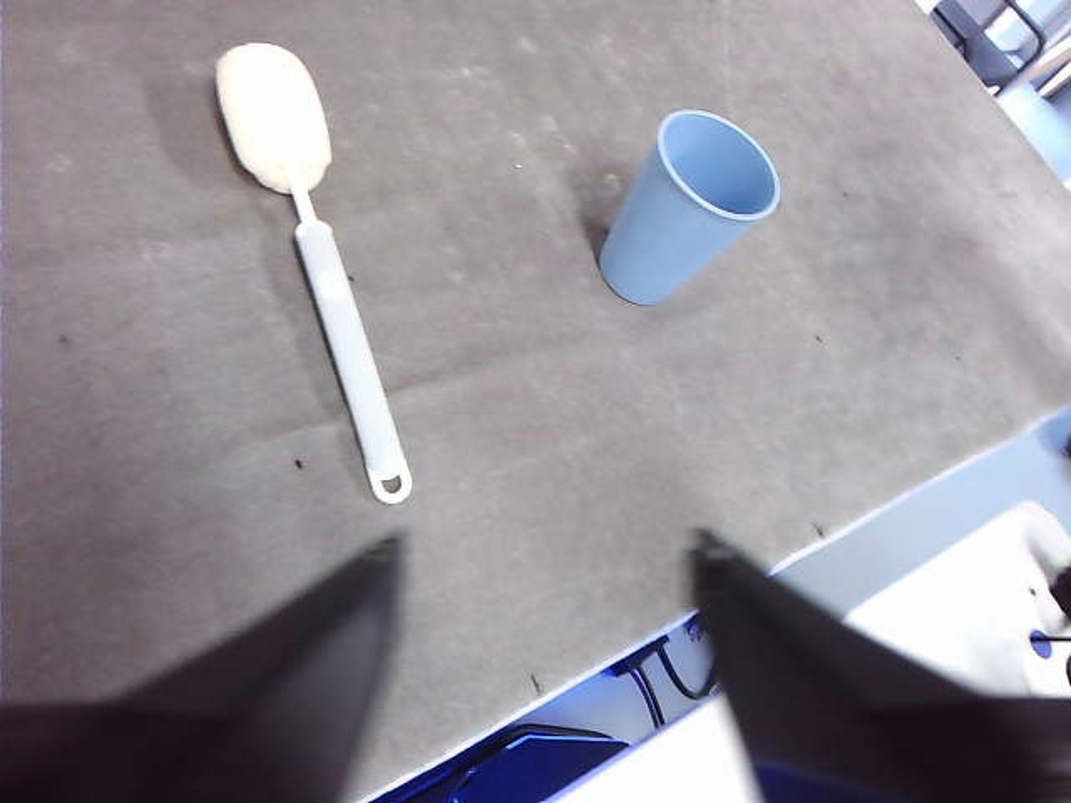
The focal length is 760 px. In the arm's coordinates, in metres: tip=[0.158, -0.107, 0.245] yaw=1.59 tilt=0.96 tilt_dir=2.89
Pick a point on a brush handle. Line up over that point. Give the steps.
Brush handle: pixel (355, 363)
Where the gripper would land: (345, 746)
Error right in the image ≈ -0.023 m
Error up in the image ≈ 0.180 m
Image right, in the arm's axes = (cos(yaw), sin(yaw)) = (cos(1.59), sin(1.59)) = (-0.019, 1.000)
Image up, in the arm's axes = (-sin(yaw), cos(yaw)) = (-1.000, -0.019)
Move = error right × image right + error up × image up = -0.023 × (-0.019, 1.000) + 0.180 × (-1.000, -0.019) = (-0.180, -0.026) m
Target = tip + move = (0.158, -0.107) + (-0.180, -0.026) = (-0.022, -0.133) m
Length of the move = √((-0.180)² + (-0.026)²) = 0.182 m
Lined up before the move (within 0.02 m)? 0.182 ≥ 0.02, so no
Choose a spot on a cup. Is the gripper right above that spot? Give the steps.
Cup: pixel (715, 166)
Where the gripper would land: (345, 746)
Error right in the image ≈ 0.173 m
Error up in the image ≈ 0.336 m
Image right, in the arm's axes = (cos(yaw), sin(yaw)) = (cos(1.59), sin(1.59)) = (-0.019, 1.000)
Image up, in the arm's axes = (-sin(yaw), cos(yaw)) = (-1.000, -0.019)
Move = error right × image right + error up × image up = 0.173 × (-0.019, 1.000) + 0.336 × (-1.000, -0.019) = (-0.339, 0.167) m
Target = tip + move = (0.158, -0.107) + (-0.339, 0.167) = (-0.181, 0.060) m
Length of the move = √((-0.339)² + 0.167²) = 0.378 m
Lined up (within 0.02 m)? 0.378 ≥ 0.02, so no
